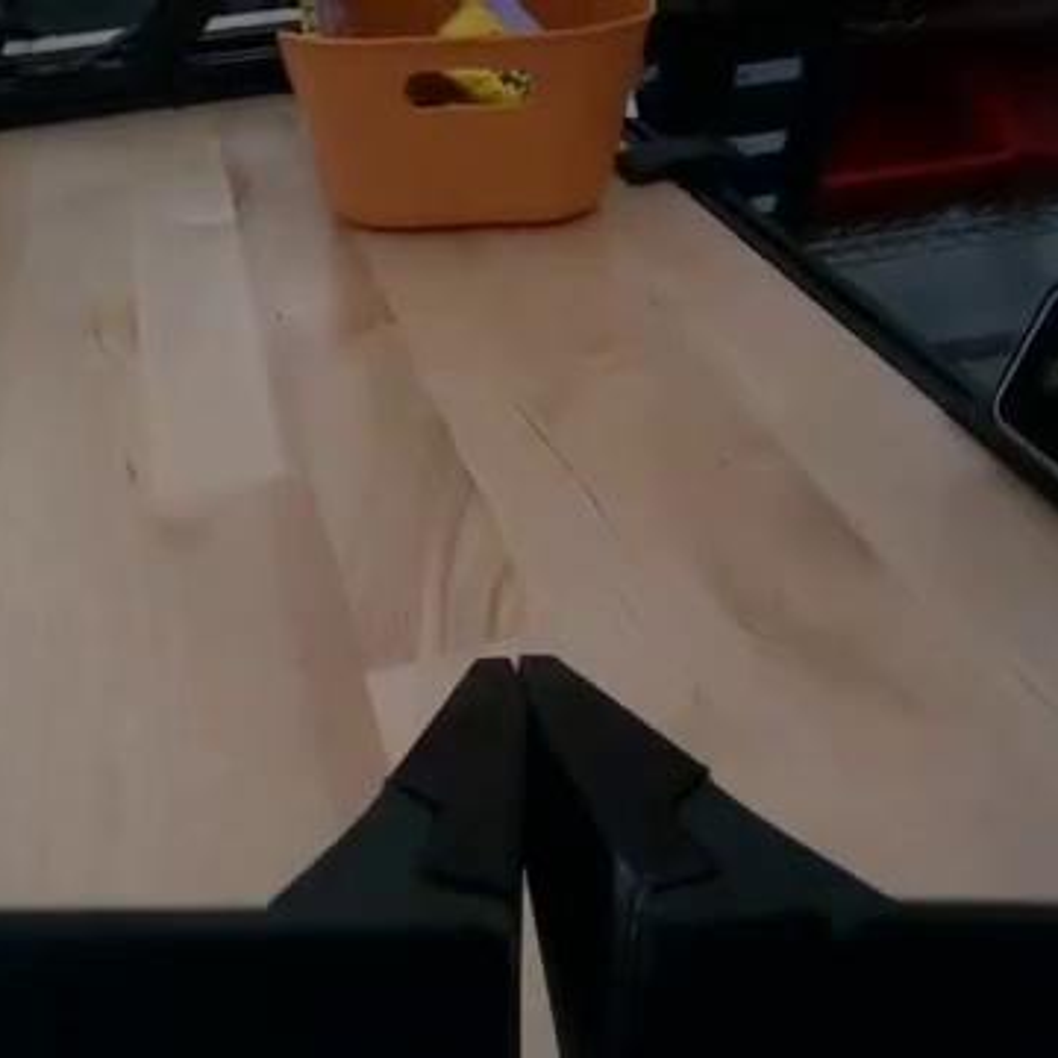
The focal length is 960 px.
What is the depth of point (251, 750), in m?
0.212
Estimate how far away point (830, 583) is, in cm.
24.2
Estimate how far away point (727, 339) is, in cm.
33.1
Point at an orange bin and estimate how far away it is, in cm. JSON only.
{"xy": [474, 113], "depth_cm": 36.0}
